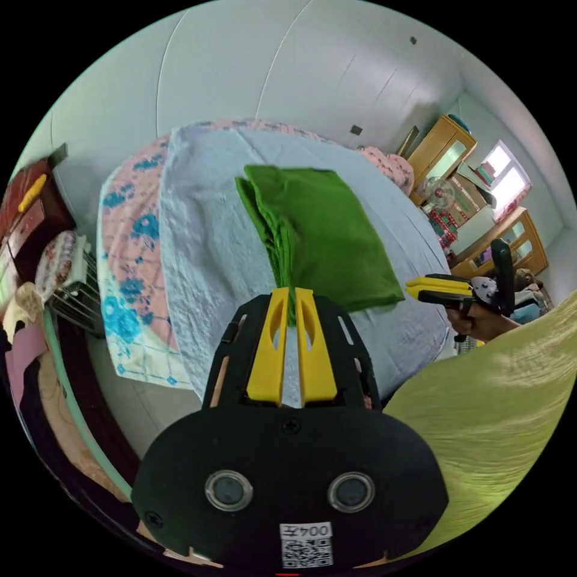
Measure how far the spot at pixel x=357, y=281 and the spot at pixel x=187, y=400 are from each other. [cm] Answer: About 37.4cm.
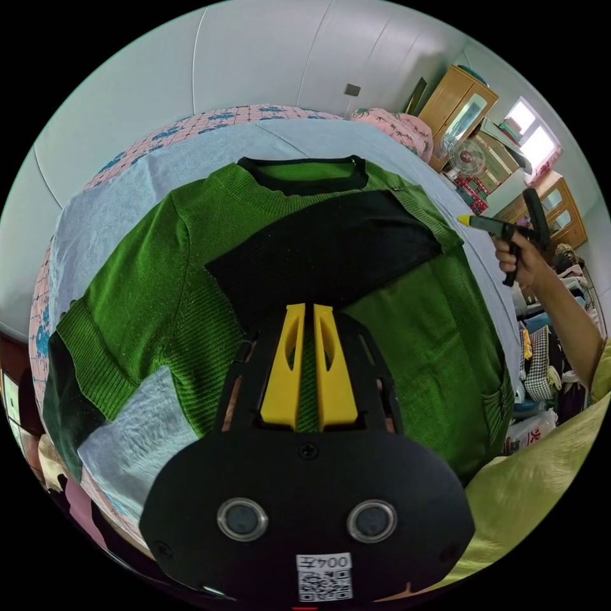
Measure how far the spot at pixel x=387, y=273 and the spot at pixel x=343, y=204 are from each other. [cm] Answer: About 13.6cm.
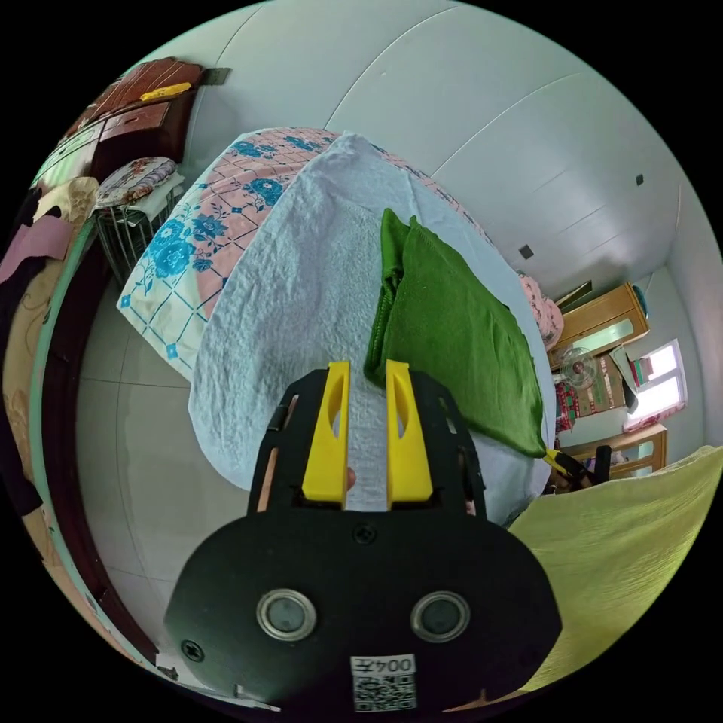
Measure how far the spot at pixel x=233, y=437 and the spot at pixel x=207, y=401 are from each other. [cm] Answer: About 3.8cm.
